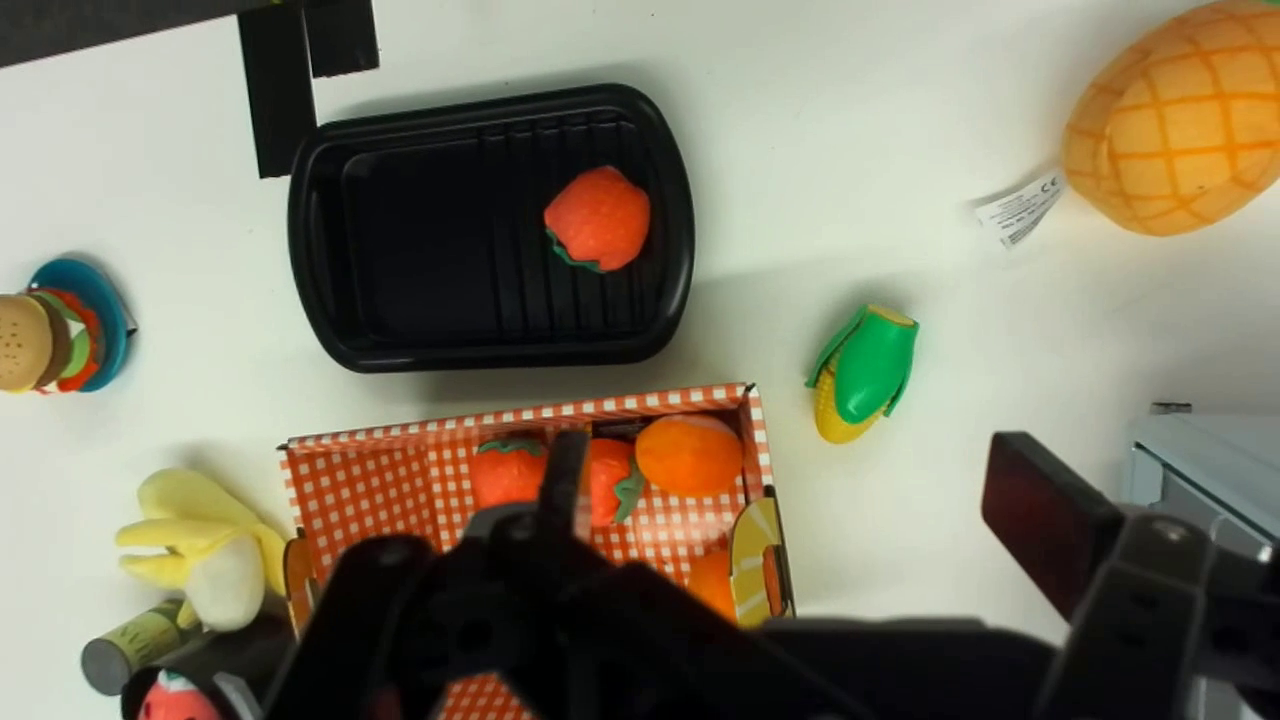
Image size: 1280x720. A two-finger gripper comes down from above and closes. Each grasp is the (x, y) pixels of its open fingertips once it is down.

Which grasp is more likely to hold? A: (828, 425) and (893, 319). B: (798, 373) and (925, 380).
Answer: B

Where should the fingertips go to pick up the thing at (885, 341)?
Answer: [[798, 362], [924, 385]]

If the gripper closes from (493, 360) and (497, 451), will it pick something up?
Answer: No

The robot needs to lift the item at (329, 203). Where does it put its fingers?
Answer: [[500, 324], [506, 381]]

